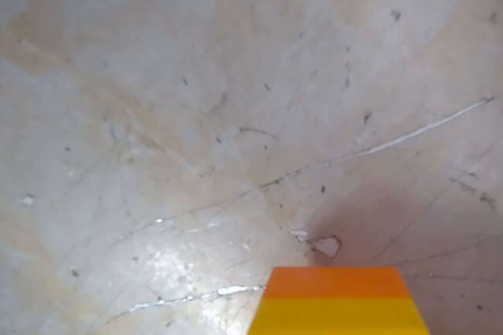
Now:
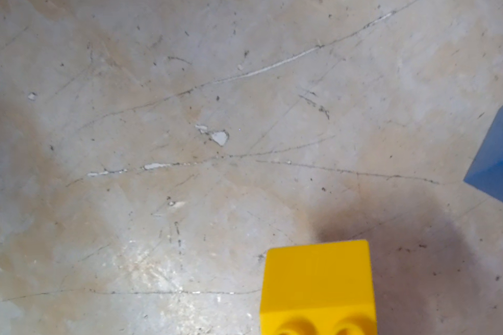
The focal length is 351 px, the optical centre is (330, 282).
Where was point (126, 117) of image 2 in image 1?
[183, 225]
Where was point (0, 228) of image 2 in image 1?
out of view
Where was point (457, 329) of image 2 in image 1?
out of view
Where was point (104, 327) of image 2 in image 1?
out of view
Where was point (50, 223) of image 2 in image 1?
out of view
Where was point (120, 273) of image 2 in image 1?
out of view
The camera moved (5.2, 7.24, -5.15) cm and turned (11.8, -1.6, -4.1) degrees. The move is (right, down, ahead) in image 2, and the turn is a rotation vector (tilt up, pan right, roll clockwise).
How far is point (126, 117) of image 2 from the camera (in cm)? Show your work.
Match in image 1: (183, 225)
Lens distortion: small, but non-square pixels can throw off triangulation
Estimated depth ≈ 15.9 cm
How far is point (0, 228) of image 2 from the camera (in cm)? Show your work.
Match in image 1: out of view, so can't triangulate
Estimated depth ≈ 16.7 cm
